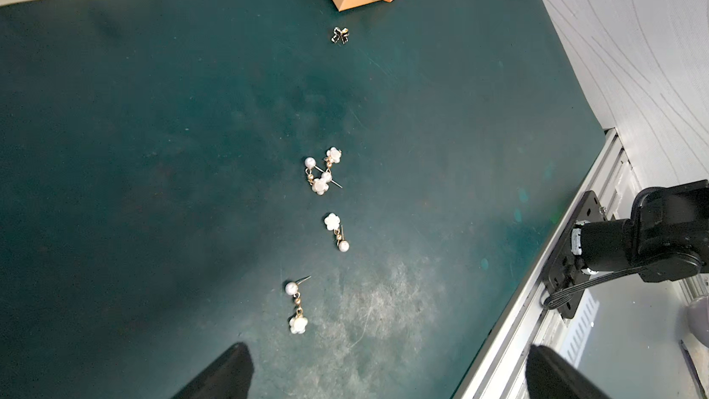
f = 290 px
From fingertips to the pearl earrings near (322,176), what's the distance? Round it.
15 cm

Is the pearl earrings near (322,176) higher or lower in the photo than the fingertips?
higher

